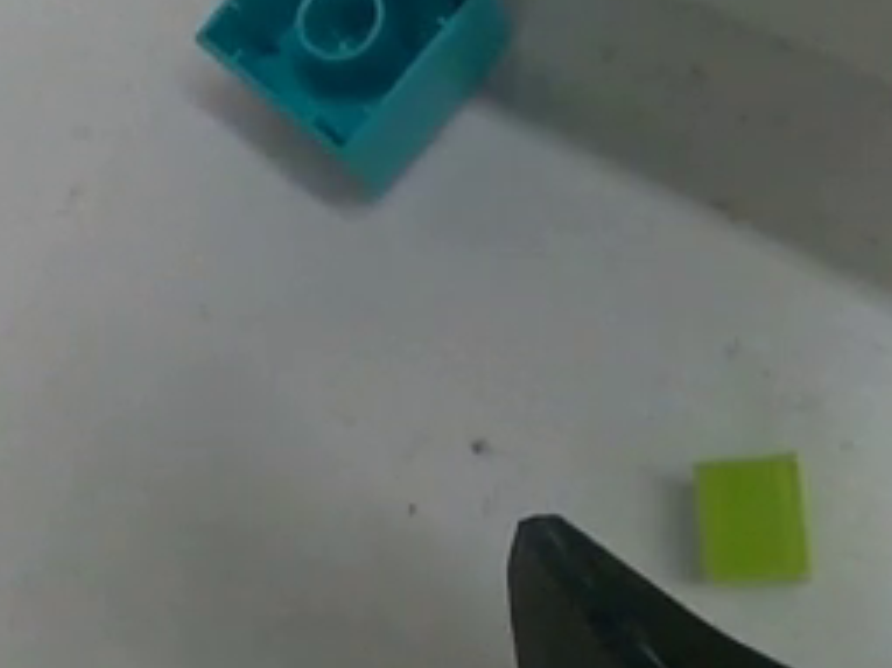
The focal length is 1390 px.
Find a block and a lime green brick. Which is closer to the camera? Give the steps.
Block: at (355, 29), depth: about 20.3 cm
Lime green brick: at (743, 501), depth: about 17.4 cm
Comparison: 17.4 < 20.3
Closer: lime green brick
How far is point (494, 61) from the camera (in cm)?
20.9
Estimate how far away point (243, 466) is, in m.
0.214
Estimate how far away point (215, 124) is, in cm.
22.4
